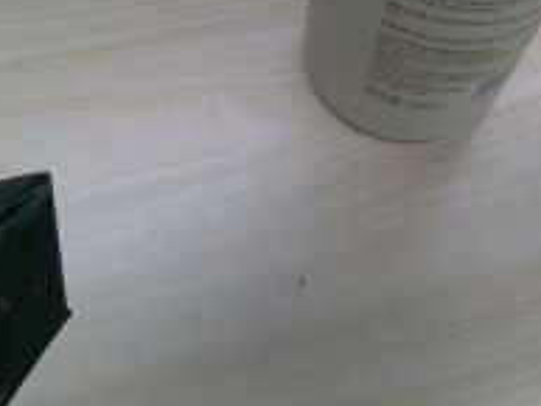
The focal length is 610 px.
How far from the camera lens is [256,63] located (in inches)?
9.46

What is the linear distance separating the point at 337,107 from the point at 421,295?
7.4 cm

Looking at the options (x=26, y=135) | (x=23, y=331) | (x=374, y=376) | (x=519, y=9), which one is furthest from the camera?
(x=26, y=135)

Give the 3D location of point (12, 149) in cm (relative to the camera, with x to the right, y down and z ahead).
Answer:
(-9.3, -2.0, 22.4)

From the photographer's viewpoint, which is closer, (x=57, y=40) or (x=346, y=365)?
(x=346, y=365)

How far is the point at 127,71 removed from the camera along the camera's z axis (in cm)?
23.8

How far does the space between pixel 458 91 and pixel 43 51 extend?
16.0 cm

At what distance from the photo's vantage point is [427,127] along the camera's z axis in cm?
21.5

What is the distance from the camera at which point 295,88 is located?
0.236 metres

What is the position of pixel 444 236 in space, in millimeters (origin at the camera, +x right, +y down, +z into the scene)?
(61, 12, 211)

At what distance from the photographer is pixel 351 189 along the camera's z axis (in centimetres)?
21.8

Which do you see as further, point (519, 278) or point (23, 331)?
point (519, 278)

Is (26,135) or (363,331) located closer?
(363,331)

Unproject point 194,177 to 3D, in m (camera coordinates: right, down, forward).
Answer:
(-0.027, -0.009, 0.220)

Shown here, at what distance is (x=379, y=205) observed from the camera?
21.6 centimetres

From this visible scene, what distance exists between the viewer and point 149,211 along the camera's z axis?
215 millimetres

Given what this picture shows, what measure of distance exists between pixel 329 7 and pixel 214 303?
102mm

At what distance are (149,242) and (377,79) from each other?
0.094 metres

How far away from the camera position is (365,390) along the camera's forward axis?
0.627ft

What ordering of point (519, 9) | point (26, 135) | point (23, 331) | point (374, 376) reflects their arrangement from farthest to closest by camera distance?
point (26, 135), point (374, 376), point (519, 9), point (23, 331)

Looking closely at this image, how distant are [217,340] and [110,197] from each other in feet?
0.207

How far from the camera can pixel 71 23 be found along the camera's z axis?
247 millimetres

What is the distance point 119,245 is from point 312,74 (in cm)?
9.4
